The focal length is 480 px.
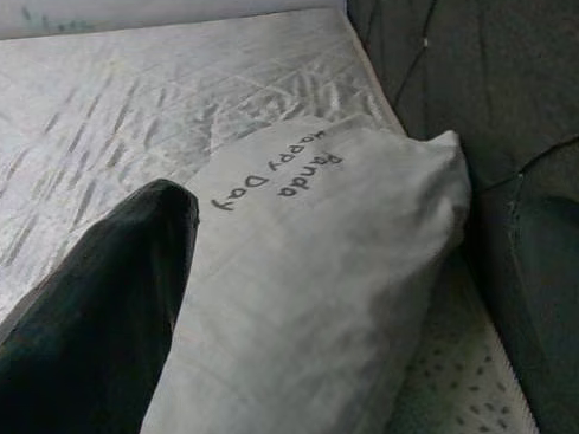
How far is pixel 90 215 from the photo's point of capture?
27.72 inches

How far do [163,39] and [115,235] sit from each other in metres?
1.207

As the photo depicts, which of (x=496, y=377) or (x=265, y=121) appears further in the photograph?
(x=265, y=121)

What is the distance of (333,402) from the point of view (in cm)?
32.8

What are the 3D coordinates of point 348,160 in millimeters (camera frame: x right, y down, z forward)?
(60, -57, 478)

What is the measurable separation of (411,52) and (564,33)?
37.3 cm

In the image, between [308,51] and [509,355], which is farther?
[308,51]

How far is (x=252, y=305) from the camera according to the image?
351 mm

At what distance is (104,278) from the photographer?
0.069m

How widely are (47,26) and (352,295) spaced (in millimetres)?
1262

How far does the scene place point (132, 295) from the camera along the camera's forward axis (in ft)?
0.239

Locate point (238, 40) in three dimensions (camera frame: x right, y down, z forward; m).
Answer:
(-0.120, -0.416, 1.114)

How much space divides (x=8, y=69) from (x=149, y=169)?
0.612m

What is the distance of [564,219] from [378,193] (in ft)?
1.198

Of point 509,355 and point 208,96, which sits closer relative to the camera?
point 509,355

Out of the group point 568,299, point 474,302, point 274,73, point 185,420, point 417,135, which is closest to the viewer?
point 568,299

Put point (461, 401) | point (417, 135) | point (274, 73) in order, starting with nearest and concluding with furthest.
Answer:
point (461, 401) → point (417, 135) → point (274, 73)

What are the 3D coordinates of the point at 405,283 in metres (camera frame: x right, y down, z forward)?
(0.097, 0.055, 0.400)

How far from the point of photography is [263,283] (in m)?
0.363

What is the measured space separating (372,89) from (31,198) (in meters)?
0.602

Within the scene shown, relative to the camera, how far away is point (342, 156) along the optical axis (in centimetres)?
48.2

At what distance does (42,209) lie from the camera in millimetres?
724

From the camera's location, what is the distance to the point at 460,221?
0.478 metres
